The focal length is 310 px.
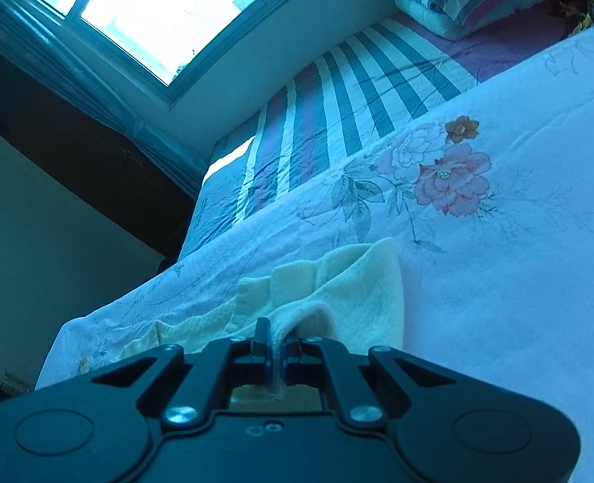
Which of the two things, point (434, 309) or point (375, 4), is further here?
point (375, 4)

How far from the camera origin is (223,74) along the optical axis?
5.045ft

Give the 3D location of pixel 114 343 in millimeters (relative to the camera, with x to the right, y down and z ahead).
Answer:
(-296, 166, 429)

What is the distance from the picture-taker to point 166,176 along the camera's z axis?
1.996 meters

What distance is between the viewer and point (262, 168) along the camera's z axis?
112.4 centimetres

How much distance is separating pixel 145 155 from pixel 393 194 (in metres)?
1.884

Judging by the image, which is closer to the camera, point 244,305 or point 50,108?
point 244,305

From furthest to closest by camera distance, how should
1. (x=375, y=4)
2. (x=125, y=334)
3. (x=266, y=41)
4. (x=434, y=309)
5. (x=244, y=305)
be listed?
(x=266, y=41) > (x=375, y=4) > (x=125, y=334) > (x=244, y=305) > (x=434, y=309)

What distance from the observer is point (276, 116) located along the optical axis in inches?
54.81

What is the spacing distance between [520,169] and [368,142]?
66.3cm

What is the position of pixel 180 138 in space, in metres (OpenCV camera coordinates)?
(-0.720, -0.654, 1.805)

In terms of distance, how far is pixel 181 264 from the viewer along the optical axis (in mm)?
410

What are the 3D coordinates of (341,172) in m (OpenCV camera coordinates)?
(0.042, -0.064, 0.285)

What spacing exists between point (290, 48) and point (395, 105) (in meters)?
0.965

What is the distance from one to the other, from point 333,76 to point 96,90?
4.298 feet

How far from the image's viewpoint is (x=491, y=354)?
0.398 feet

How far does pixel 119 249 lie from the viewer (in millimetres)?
2341

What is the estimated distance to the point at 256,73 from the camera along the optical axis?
5.064 ft

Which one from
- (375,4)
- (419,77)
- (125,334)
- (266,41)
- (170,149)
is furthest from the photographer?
(170,149)

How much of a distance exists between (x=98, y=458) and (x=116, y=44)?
2081mm

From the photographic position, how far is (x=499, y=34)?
642mm

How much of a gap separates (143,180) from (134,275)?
85.6 centimetres

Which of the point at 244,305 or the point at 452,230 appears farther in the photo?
the point at 244,305
